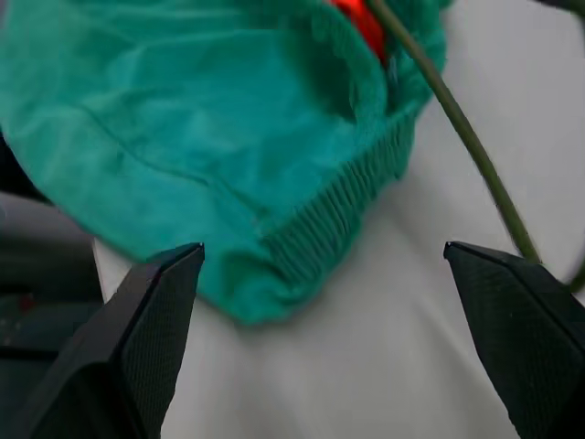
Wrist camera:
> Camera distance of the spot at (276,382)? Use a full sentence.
The spot at (276,382) appears at a camera distance of 13.0 cm.
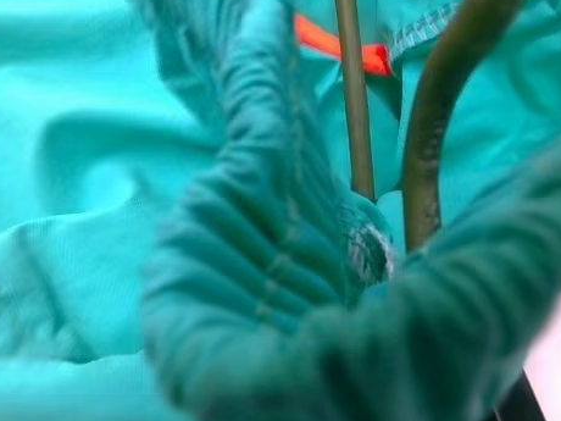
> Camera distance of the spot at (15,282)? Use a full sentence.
The spot at (15,282) appears at a camera distance of 10.3 cm.
